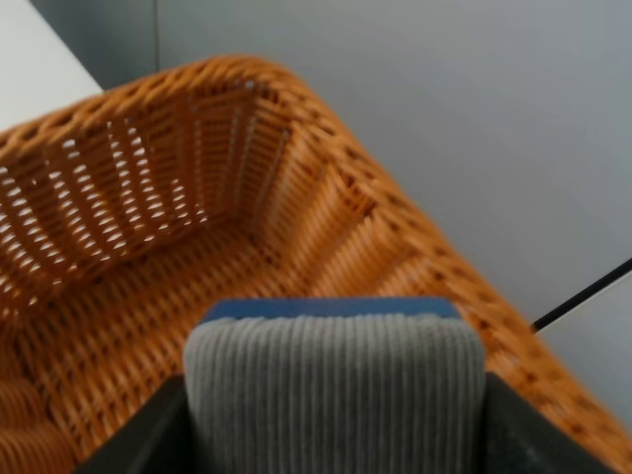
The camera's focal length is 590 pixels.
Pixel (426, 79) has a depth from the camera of 38.2 centimetres.
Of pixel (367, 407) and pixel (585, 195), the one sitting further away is pixel (585, 195).
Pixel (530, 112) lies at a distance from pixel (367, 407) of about 29.6 centimetres.
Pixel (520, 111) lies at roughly 34.4 centimetres from the camera.
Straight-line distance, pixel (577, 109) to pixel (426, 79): 9.8 centimetres.
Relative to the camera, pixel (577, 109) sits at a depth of 31.9 centimetres.
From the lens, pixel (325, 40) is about 43.4 centimetres away.
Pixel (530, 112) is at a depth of 34.0 centimetres.
